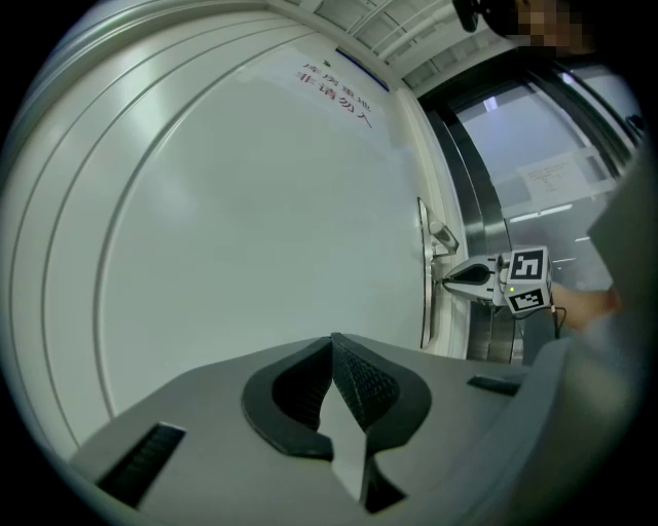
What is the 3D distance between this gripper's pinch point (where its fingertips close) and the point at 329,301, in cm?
4.9

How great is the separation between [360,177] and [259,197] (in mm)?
155

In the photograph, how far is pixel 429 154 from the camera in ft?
1.355

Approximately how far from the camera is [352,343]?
9.3 cm

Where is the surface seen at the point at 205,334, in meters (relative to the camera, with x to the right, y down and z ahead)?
(-0.094, 0.055, 0.090)

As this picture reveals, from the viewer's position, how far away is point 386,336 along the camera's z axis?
0.662 feet

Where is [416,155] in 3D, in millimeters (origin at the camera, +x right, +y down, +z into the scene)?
(274, -340, 406)

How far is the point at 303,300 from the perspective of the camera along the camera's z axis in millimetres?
140

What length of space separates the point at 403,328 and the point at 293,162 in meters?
0.282

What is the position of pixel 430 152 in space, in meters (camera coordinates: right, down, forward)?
(0.339, -0.374, 0.416)

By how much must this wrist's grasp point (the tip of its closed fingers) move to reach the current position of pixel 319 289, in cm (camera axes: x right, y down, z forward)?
(-2.0, -2.5, 4.1)

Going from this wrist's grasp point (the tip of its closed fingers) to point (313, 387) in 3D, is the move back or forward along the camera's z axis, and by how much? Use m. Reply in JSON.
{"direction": "back", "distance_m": 0.031}

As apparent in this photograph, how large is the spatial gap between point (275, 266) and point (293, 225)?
0.143ft

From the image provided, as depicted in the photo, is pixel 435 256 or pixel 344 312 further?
pixel 435 256

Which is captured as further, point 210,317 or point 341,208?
point 341,208

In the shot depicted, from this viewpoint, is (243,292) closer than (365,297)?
Yes

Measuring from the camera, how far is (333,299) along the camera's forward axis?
159mm

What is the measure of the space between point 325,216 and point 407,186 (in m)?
0.256

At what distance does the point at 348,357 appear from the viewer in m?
0.084

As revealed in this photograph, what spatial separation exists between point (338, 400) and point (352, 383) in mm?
109

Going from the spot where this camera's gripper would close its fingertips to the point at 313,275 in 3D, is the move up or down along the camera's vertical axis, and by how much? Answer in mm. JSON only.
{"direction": "up", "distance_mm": 39}

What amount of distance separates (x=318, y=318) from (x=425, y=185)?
18.26 inches

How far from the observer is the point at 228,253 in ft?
0.357

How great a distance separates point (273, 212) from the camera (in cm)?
13.4

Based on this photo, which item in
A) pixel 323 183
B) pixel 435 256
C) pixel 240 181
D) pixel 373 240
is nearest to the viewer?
pixel 240 181

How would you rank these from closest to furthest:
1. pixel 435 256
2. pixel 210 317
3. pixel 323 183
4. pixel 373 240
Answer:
pixel 210 317 → pixel 323 183 → pixel 373 240 → pixel 435 256

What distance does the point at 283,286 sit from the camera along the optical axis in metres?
0.131
